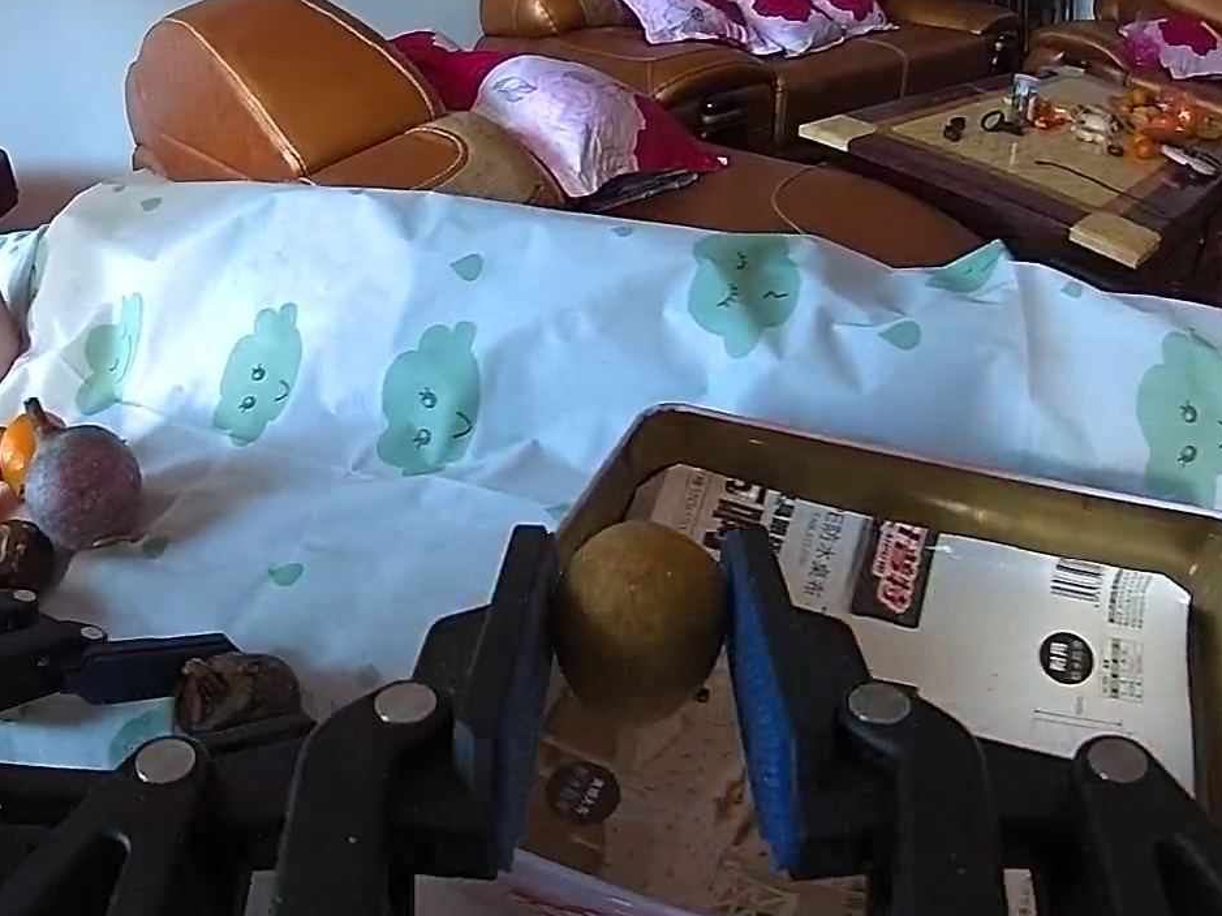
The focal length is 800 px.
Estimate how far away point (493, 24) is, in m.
2.50
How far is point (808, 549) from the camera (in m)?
0.25
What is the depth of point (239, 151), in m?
1.18
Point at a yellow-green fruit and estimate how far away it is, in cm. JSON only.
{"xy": [640, 596], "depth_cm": 10.6}
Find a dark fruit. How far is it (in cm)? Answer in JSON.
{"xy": [84, 484], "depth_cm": 23.7}
